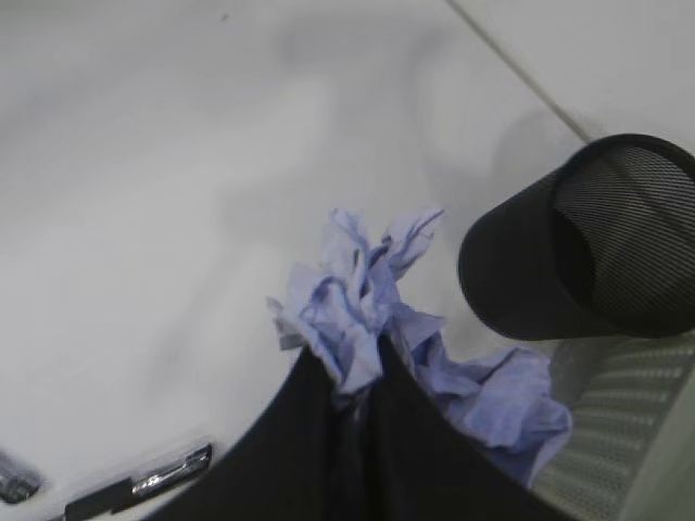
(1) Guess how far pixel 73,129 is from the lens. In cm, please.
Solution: 29.1 cm
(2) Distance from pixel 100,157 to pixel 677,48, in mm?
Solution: 363 mm
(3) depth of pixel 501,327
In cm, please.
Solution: 28.7 cm
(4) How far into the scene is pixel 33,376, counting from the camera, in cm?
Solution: 26.2 cm
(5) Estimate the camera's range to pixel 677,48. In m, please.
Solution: 0.351 m
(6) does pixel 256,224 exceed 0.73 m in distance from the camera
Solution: no
